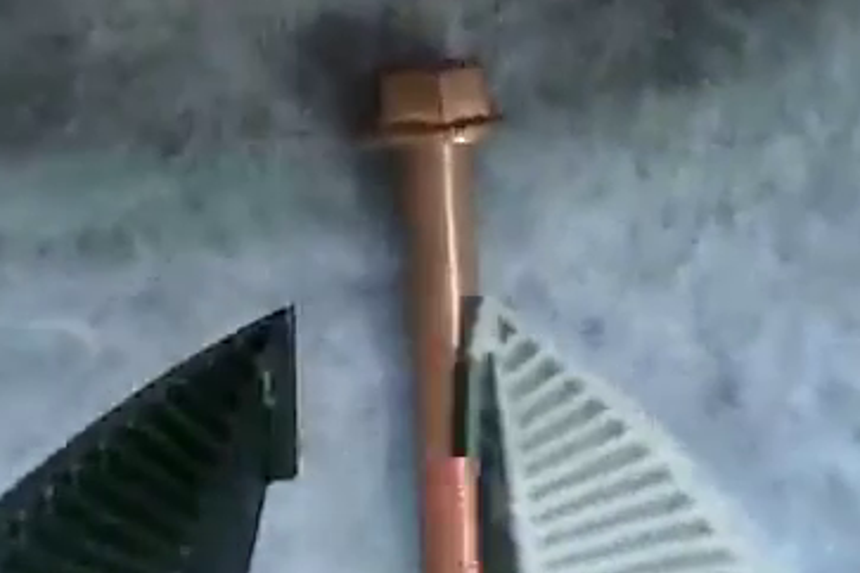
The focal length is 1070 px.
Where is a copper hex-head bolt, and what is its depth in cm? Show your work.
Location: (437, 112)
Endpoints: (421, 537), (437, 66)
Apparent span = sqrt((437 - 421)**2 + (537 - 66)**2) = 471 px
Physical span ~ 6.3 cm
Distance = focal length * physical span / apparent span = 1070 * 6.3 / 471 = 14.3 cm
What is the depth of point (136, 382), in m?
0.136
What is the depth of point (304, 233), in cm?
13.8
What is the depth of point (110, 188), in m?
0.133
